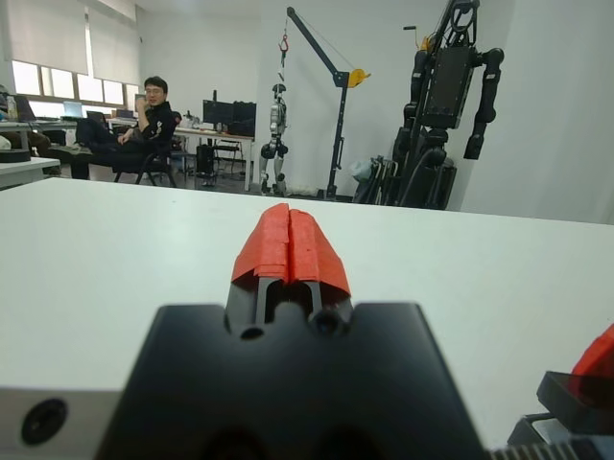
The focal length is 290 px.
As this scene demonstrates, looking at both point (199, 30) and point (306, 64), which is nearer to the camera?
point (306, 64)

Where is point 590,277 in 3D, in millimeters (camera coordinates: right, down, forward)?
(435, 53, 404)

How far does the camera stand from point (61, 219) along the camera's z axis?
38.2 centimetres

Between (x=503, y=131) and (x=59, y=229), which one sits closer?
(x=59, y=229)

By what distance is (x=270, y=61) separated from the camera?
2430mm

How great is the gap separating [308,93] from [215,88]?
1.727 metres

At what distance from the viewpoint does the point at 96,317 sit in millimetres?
218

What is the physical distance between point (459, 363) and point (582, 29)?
7.710 ft

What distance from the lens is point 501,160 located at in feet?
6.043

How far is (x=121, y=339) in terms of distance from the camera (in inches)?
7.94

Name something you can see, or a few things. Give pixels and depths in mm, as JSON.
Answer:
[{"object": "person", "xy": [144, 124], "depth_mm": 2146}]

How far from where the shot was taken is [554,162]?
1.710m

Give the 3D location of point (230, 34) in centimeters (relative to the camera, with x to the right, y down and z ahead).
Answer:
(-69.1, -246.5, 342.3)

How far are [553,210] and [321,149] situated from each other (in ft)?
5.585

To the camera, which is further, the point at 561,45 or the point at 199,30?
the point at 199,30

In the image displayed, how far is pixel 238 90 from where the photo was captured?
11.793 ft

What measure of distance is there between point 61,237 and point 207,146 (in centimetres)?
284.0

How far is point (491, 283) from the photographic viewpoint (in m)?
0.351
